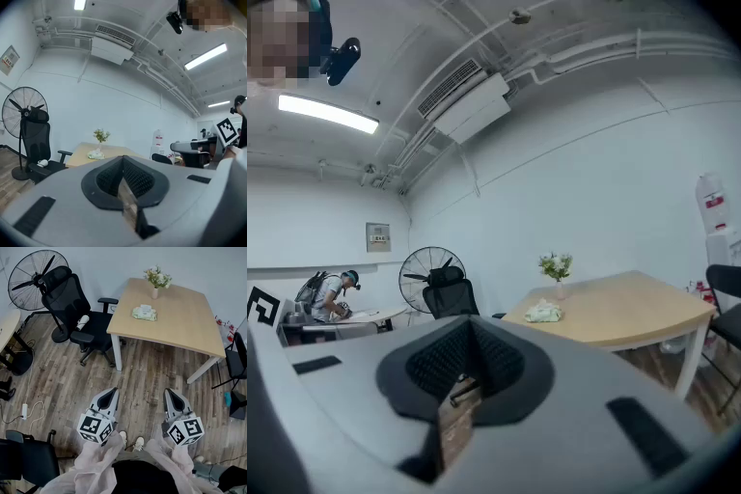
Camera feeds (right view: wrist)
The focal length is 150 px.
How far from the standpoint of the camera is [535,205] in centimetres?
151.5

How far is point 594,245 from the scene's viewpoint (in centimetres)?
123.8

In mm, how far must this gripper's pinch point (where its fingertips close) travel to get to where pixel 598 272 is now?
1495

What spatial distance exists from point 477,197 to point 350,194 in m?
2.285

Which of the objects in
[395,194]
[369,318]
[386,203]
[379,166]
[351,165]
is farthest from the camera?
[395,194]

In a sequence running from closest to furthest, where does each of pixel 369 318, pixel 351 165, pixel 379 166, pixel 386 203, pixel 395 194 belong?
pixel 369 318 < pixel 351 165 < pixel 379 166 < pixel 386 203 < pixel 395 194

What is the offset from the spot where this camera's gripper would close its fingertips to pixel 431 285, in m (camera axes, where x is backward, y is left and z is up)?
(-1.021, 0.494, -0.271)

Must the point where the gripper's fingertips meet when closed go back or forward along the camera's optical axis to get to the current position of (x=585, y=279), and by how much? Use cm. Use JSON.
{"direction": "forward", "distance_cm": 116.7}

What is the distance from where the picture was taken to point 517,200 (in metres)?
1.617

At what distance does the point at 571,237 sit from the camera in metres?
1.342

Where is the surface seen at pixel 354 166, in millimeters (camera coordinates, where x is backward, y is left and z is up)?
(-1574, 2260, 1361)

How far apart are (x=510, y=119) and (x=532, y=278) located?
2077mm

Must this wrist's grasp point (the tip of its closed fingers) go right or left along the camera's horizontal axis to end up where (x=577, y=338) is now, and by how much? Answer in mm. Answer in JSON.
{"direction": "right", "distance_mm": 340}

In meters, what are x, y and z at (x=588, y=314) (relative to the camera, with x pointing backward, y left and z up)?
(-0.625, -0.469, -0.323)

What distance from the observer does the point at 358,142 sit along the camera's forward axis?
4.320 ft

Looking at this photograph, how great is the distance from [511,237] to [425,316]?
2.058m

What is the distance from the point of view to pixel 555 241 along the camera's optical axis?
142.0 cm

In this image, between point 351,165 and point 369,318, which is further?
point 351,165

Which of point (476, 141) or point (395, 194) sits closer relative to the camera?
point (476, 141)

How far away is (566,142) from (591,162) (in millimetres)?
340

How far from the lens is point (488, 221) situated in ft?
5.944

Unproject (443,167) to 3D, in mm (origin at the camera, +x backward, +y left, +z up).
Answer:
(-2237, 850, 1391)

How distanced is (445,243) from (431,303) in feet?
4.173

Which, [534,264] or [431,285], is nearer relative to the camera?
[431,285]

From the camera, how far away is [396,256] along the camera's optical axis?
2.360m

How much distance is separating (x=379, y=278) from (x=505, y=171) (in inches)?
101.36

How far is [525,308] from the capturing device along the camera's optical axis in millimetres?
951
